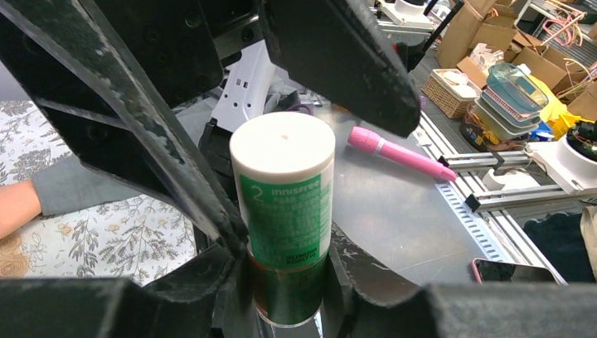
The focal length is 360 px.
closer one? the spot at [575, 53] / the polish bottle located at [283, 214]
Reply in plain English.
Answer: Between the spot at [575, 53] and the polish bottle located at [283, 214], the one closer to the camera is the polish bottle located at [283, 214].
Please tell me the depth of the floral cloth located at [130, 234] as seen from the camera. In meters, please. Reply in plain English.
Answer: The depth at the floral cloth located at [130, 234] is 0.516 m.
Does the spot at [325, 59] lie beyond 0.05 m of the camera? Answer yes or no.
Answer: yes
The spot at [309, 198] is how far from the camera? In meters, please. Reply in plain English.
Answer: The distance between the camera and the spot at [309, 198] comes out to 0.077 m.
Need the camera-distance difference: the spot at [90, 187] minus the spot at [239, 311]. In meters, please. Reply in plain English.
Answer: In this image, the spot at [90, 187] is behind the spot at [239, 311] by roughly 0.438 m.
distance camera the spot at [268, 251]
In meters, please. Reply in plain English.
Answer: The distance from the camera to the spot at [268, 251] is 0.088 m.
What is the direct line distance between the floral cloth located at [130, 234] and the polish bottle located at [283, 214]? In meters, please. Reply in plain English.
Answer: The straight-line distance between the floral cloth located at [130, 234] and the polish bottle located at [283, 214] is 0.509 m.
Give the 3D distance separating the spot at [90, 187] and the spot at [575, 53]. In meters, please. Reply in plain English.
Answer: Measured in 3D, the distance from the spot at [90, 187] to the spot at [575, 53] is 3.895 m.
